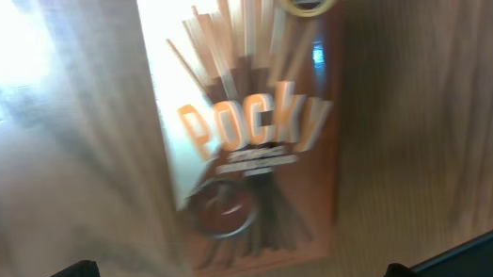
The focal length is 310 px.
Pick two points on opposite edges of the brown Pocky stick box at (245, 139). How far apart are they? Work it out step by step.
Physical size: about 7.7 cm
Opposite edges: (165, 139), (337, 139)
Size in the image = 337 - 165 = 172 px
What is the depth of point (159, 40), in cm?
11.0
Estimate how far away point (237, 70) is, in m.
0.119
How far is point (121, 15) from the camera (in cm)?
12.4
